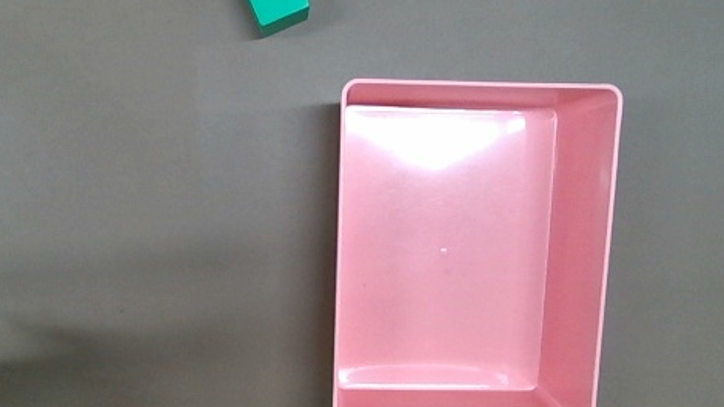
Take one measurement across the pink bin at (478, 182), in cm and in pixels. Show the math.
True size ~ 25.3 cm
Opposite edges: (337, 258), (606, 265)
Apparent size = sqrt((606 - 337)**2 + (265 - 258)**2) = 269 px
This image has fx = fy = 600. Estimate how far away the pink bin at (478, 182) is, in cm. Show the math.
Distance from the camera = focal length * true size / apparent size = 600 * 25.3 / 269 = 56.4 cm
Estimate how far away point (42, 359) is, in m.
0.640
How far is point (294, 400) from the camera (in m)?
0.648
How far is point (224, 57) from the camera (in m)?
0.598
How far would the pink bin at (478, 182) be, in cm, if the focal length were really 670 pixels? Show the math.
Distance from the camera = focal length * true size / apparent size = 670 * 25.3 / 269 = 63.0 cm
